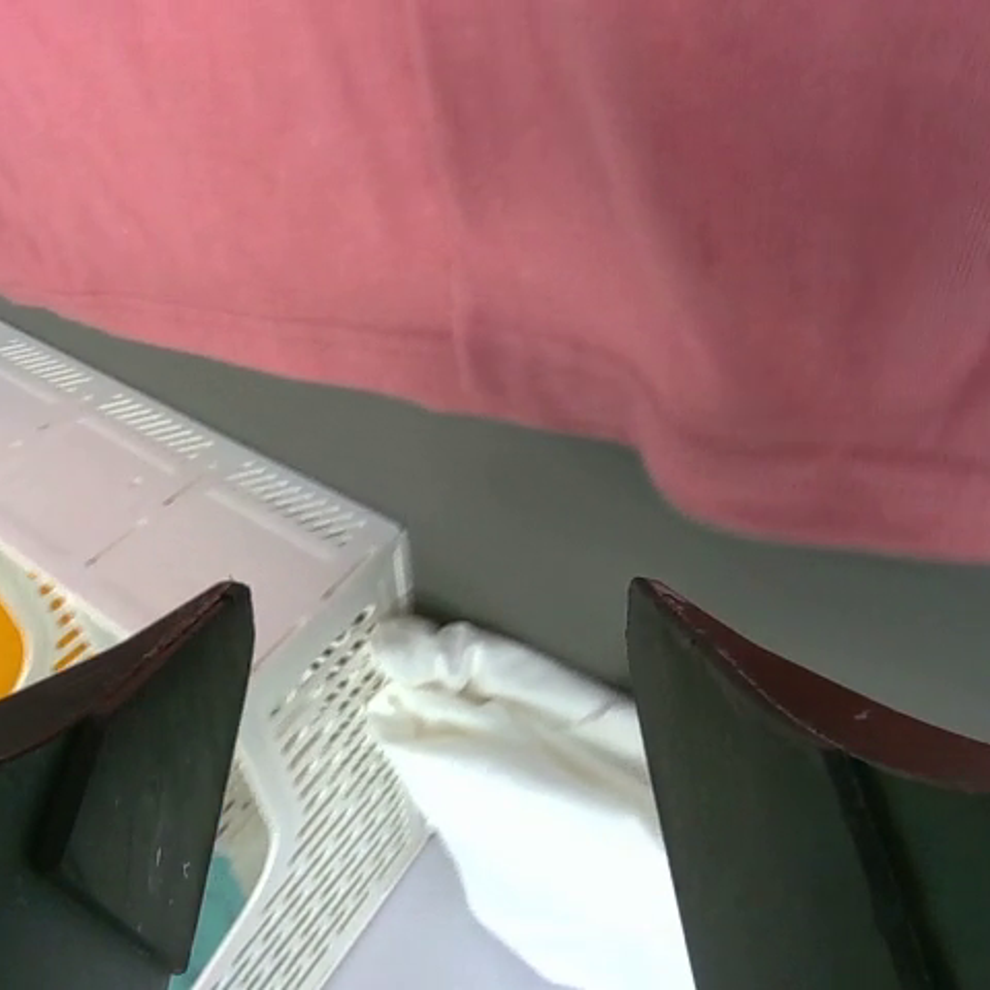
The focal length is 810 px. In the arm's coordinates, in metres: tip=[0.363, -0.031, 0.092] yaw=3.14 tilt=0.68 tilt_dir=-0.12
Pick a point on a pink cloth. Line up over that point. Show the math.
Pink cloth: at (747, 242)
Where the gripper would land: (630, 406)
Gap right in the image ≈ 0.016 m
Gap up in the image ≈ 0.048 m
Image right, in the arm's axes = (cos(yaw), sin(yaw)) = (cos(3.14), sin(3.14)) = (-1.000, 0.002)
Image up, in the arm's axes = (-sin(yaw), cos(yaw)) = (-0.002, -1.000)
Move = gap right × image right + gap up × image up = 0.016 × (-1.000, 0.002) + 0.048 × (-0.002, -1.000) = (-0.016, -0.048) m
Target = tip + move = (0.363, -0.031) + (-0.016, -0.048) = (0.347, -0.079) m
Distance to move = √((-0.016)² + (-0.048)²) = 0.051 m
Lined up already (within 0.02 m)? 0.051 ≥ 0.02, so no
